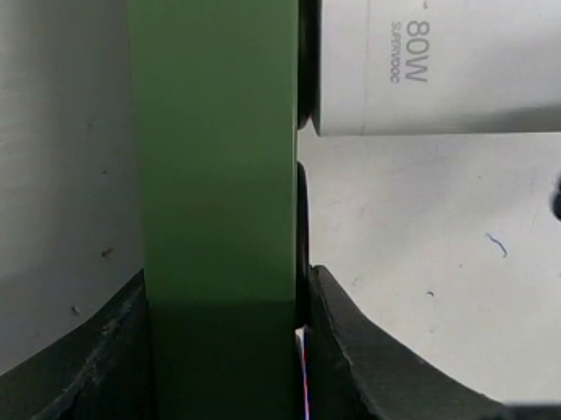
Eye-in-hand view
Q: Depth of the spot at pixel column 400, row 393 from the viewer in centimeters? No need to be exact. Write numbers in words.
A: Eight centimetres.
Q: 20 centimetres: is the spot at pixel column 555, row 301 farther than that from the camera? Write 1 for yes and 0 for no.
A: 1
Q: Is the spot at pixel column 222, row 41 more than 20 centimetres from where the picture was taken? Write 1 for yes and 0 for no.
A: 0
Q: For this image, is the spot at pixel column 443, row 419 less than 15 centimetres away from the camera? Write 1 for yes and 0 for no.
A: 1
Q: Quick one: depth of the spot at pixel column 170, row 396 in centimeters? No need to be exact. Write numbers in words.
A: Thirteen centimetres.
